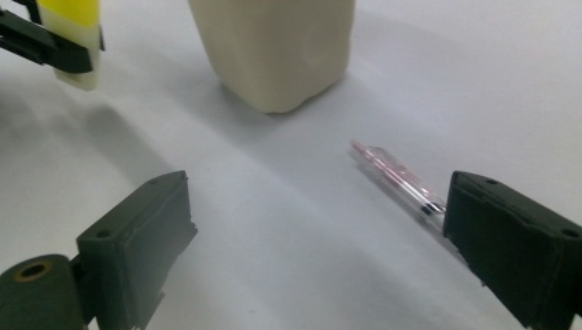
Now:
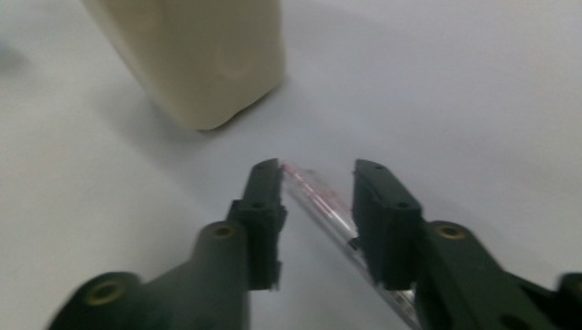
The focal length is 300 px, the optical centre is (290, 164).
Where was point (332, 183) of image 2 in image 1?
[398, 162]
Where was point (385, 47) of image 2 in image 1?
[434, 51]
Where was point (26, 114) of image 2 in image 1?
[108, 99]
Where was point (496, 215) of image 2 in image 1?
[556, 192]
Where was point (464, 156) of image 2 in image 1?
[519, 142]
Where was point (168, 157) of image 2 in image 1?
[242, 136]
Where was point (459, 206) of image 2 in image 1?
[519, 184]
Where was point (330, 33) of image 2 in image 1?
[381, 38]
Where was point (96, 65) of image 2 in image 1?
[168, 60]
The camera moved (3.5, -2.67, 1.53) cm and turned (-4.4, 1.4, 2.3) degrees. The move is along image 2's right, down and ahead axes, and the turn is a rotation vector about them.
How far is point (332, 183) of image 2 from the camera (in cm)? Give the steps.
In image 1: (398, 162)
Lens distortion: small
Without the rotation = (398, 162) rotated by (4.4, -1.4, -2.3) degrees = (390, 135)
Shift in x = 390 − 332 = 58 px
Pixels from centre = 390 − 290 = 100 px
Depth = (focal length × move right − pixels from centre × move ahead) / shift = (300 × 3.5 − 100 × 1.53) / 58 = (1050 − 153) / 58 = 897 / 58 = 15.5 cm
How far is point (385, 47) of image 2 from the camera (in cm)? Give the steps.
In image 1: (434, 51)
Lens distortion: small
Without the rotation = (434, 51) rotated by (4.4, -1.4, -2.3) degrees = (425, 20)
Shift in x = 425 − 385 = 40 px
Pixels from centre = 425 − 290 = 135 px
Depth = (focal length × move right − pixels from centre × move ahead) / shift = (300 × 3.5 − 135 × 1.53) / 40 = (1050 − 206.55) / 40 = 843.45 / 40 = 21.1 cm
